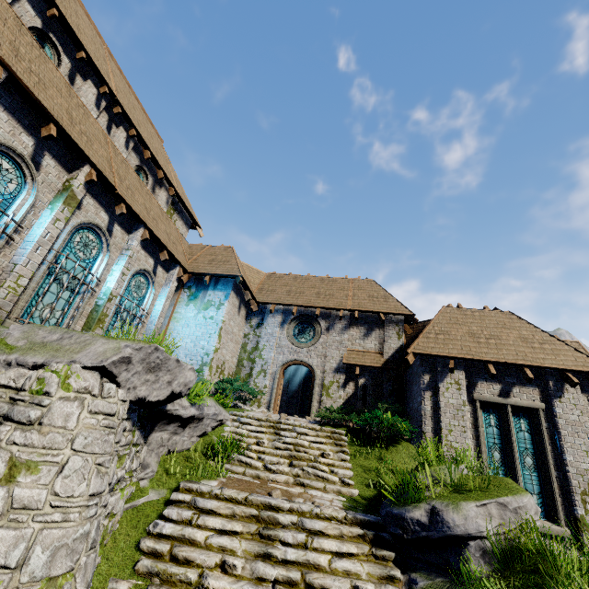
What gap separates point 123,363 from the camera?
204 inches

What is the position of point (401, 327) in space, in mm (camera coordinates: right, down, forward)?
(5737, 1748, 15758)

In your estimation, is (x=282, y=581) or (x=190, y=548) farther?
(x=190, y=548)

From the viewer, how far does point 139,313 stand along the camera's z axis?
13039 mm

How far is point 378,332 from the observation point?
16016 millimetres

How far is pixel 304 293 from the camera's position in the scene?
59.3 ft

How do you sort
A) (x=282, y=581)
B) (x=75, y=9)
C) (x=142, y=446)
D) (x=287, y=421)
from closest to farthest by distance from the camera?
(x=282, y=581), (x=142, y=446), (x=287, y=421), (x=75, y=9)

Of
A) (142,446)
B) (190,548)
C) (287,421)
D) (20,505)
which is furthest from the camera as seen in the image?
(287,421)

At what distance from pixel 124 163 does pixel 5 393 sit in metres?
11.8

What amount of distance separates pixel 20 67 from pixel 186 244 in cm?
1080

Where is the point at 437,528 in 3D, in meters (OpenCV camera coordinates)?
(2.72, 4.45, 5.59)

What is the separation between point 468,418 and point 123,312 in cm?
1412

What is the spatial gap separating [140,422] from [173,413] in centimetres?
109

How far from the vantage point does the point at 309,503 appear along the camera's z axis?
7.30 m

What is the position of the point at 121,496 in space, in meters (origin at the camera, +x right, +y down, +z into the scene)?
(-3.41, 3.99, 5.81)

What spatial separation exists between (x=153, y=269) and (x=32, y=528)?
11332mm

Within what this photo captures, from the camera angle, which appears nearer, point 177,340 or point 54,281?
point 54,281

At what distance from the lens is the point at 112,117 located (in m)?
14.4

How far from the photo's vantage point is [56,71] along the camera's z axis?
33.3ft

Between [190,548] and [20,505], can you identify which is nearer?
[20,505]

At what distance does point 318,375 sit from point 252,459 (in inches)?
271

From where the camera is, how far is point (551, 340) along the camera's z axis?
12.2 metres

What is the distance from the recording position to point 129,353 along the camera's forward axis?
17.4 ft
